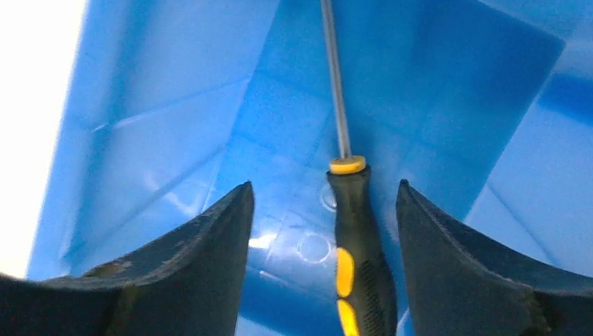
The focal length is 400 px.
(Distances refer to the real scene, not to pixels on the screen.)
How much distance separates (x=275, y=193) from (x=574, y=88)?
150mm

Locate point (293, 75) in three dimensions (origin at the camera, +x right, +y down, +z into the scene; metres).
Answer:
(-0.001, -0.045, 0.192)

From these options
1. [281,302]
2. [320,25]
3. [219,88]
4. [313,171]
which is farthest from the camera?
[281,302]

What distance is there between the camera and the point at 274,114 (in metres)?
0.20

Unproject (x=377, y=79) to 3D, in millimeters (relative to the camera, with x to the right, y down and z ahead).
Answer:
(39, -43, 186)

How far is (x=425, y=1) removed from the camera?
0.17 m

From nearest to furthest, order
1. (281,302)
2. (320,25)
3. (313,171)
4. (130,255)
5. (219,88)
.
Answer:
(130,255) < (219,88) < (320,25) < (313,171) < (281,302)

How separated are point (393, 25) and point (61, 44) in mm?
166

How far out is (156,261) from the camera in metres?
0.08

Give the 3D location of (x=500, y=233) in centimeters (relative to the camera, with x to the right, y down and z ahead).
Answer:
(10.0, 3.2, 18.6)

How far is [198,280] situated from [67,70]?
0.17m

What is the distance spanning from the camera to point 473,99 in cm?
18.1

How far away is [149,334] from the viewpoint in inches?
2.57

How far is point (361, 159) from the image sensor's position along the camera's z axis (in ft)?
0.62

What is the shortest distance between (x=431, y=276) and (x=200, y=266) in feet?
0.18

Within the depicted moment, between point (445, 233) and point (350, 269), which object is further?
point (350, 269)

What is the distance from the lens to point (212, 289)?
0.10m

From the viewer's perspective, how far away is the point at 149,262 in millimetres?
82

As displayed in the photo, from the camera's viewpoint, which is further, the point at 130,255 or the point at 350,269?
the point at 350,269

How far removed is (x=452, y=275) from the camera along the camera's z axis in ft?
0.27

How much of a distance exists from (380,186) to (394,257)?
4.2 centimetres

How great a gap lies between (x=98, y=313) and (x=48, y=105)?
0.670ft

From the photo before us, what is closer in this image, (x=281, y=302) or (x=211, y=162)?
(x=211, y=162)
